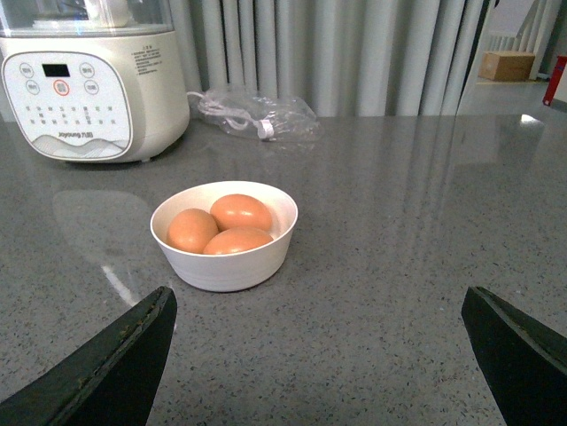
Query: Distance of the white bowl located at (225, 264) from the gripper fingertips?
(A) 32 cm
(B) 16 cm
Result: B
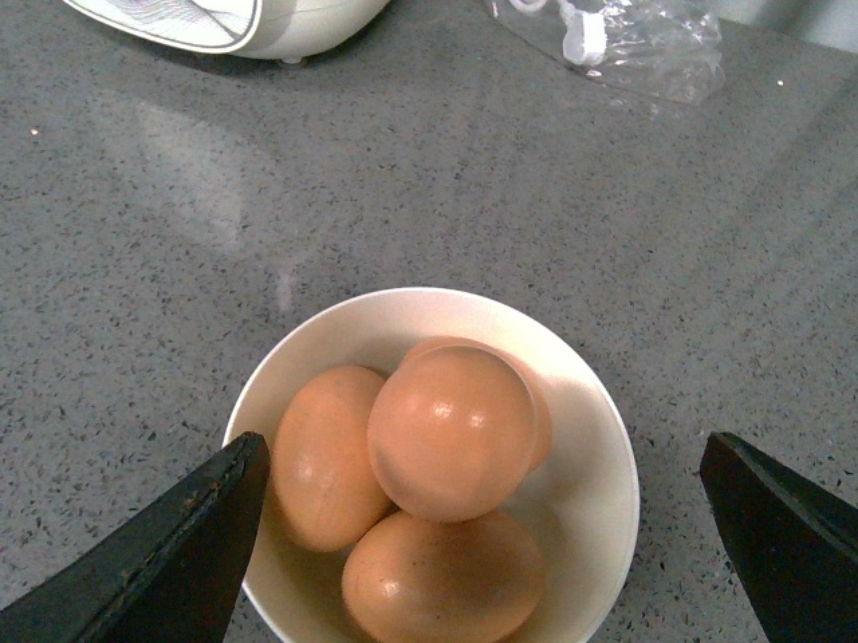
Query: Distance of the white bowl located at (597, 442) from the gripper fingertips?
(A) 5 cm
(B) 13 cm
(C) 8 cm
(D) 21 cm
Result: C
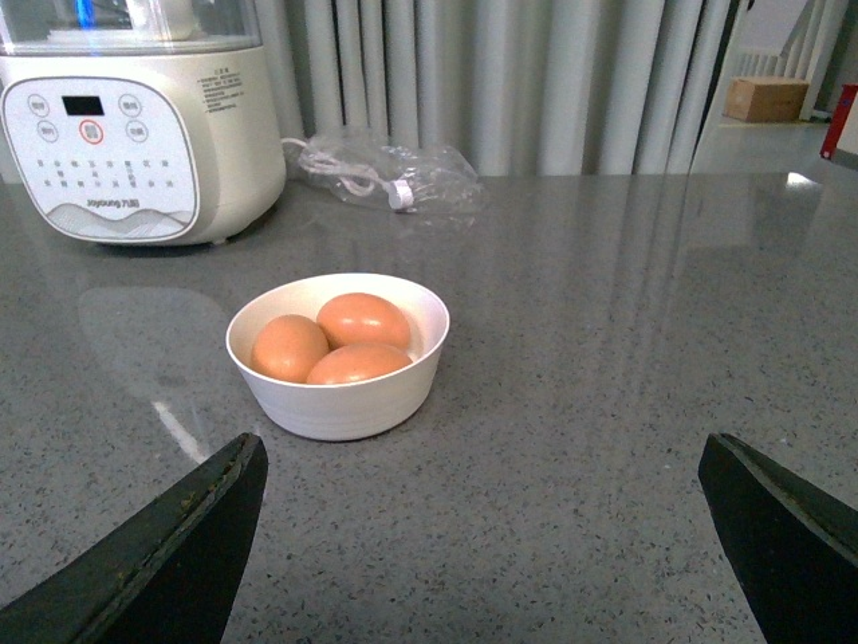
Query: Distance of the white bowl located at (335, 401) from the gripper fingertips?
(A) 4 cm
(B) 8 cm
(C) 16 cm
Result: C
